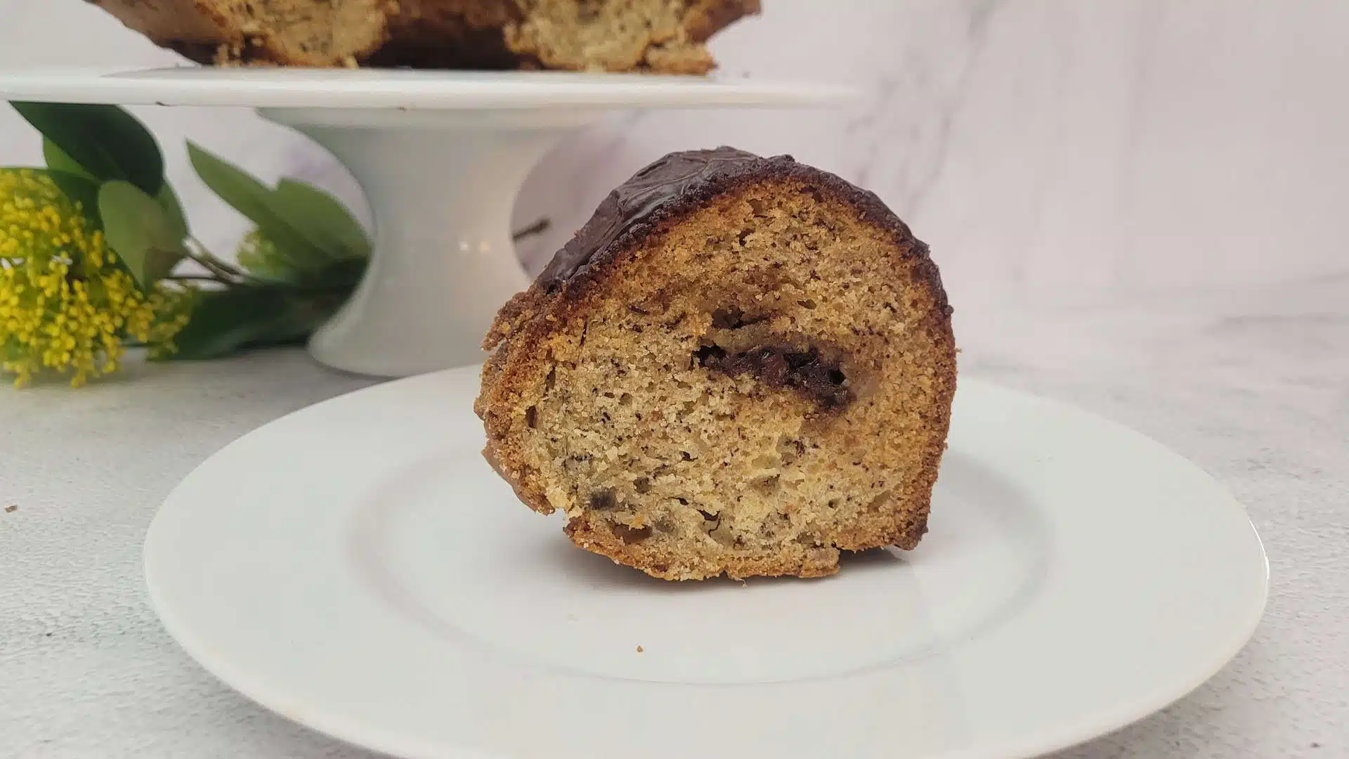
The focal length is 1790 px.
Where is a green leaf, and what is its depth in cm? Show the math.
Pixel: (251, 320)
Opposite edges: (174, 338), (340, 303)
Span in pixels = √((340 − 174)² + (338 − 303)²) = 170 px
Real span ≈ 4.5 cm
Distance from the camera = focal length × real span / span in pixels = 1790 × 4.5 / 170 = 47.4 cm
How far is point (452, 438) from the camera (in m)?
0.363
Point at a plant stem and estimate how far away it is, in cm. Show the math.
Pixel: (219, 266)
Opposite edges: (185, 246), (259, 284)
Span in pixels = √((259 − 185)² + (284 − 246)²) = 83 px
Real span ≈ 2.3 cm
Distance from the camera = focal length × real span / span in pixels = 1790 × 2.3 / 83 = 49.6 cm
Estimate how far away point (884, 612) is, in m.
0.295
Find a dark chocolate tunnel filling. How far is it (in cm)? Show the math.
Pixel: (783, 370)
Opposite edges: (693, 351), (846, 385)
Span in pixels = √((846 − 693)² + (385 − 351)²) = 157 px
Real span ≈ 2.7 cm
Distance from the camera = focal length × real span / span in pixels = 1790 × 2.7 / 157 = 30.8 cm
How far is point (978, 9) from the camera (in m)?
0.536
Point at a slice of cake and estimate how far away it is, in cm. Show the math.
Pixel: (727, 374)
Opposite edges: (476, 407), (950, 342)
Span in pixels = √((950 − 476)² + (407 − 342)²) = 478 px
Real span ≈ 8.2 cm
Distance from the camera = focal length × real span / span in pixels = 1790 × 8.2 / 478 = 30.7 cm
